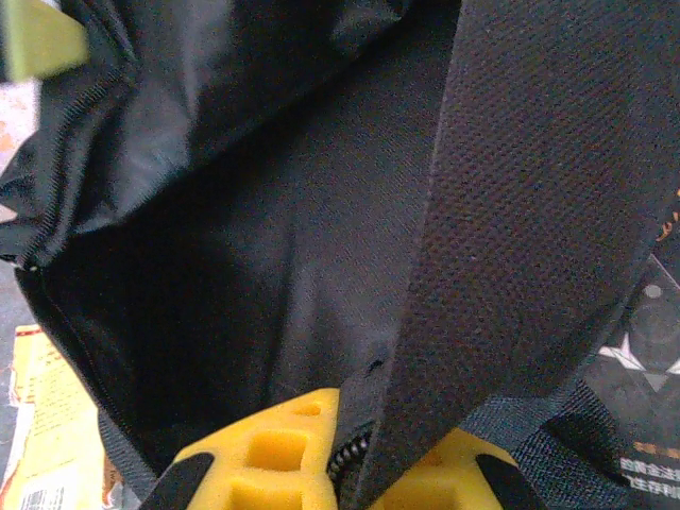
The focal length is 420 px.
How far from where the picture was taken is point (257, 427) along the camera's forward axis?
0.236 feet

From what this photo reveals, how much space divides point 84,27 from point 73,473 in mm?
305

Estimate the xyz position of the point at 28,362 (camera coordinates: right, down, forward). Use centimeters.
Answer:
(-28.9, 10.2, 37.6)

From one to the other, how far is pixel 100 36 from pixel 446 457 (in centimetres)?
21.3

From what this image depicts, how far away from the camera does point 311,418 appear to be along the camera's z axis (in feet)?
0.25

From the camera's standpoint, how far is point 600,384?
0.18 m

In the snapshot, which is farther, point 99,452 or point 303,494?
point 99,452

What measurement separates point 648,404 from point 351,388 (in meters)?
0.15

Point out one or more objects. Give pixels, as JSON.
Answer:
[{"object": "broad strap", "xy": [531, 203]}]

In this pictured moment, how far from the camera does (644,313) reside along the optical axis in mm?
179

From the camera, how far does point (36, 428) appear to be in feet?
1.13

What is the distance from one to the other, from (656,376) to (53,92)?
0.924 ft

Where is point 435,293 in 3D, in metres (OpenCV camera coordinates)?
(0.013, 0.006, 0.061)

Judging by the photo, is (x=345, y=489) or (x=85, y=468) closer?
(x=345, y=489)

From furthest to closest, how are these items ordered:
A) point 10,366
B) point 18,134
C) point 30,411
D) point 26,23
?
point 18,134 > point 10,366 > point 30,411 > point 26,23

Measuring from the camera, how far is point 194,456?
0.207 ft

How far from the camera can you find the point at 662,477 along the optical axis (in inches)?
6.21

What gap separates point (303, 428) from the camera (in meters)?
0.07
